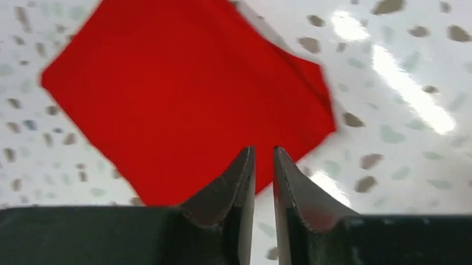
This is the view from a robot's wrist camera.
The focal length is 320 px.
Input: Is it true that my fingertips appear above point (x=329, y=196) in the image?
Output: Yes.
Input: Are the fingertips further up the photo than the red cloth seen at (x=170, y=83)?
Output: No.
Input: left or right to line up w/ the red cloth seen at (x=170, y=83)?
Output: Hmm, left.
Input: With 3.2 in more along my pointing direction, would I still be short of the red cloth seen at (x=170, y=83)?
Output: yes
